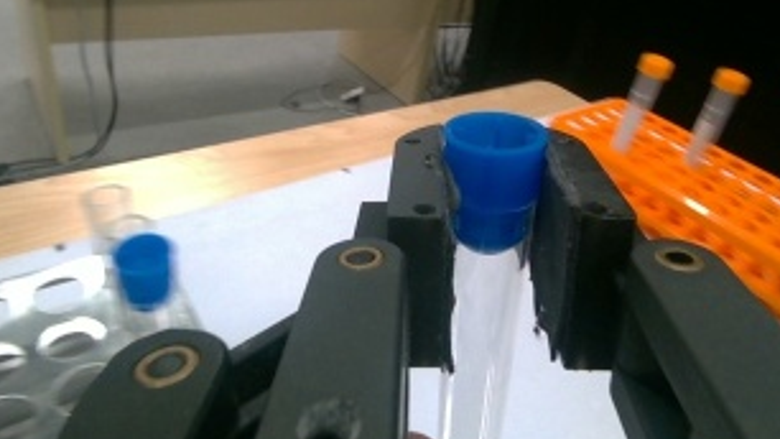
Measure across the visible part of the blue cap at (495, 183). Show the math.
True size: about 2.8 cm
Edges: (495, 113), (495, 251)
Size in pixels = 251 - 113 = 138 px
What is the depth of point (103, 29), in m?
1.36
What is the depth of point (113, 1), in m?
1.34
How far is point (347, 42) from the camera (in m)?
2.40
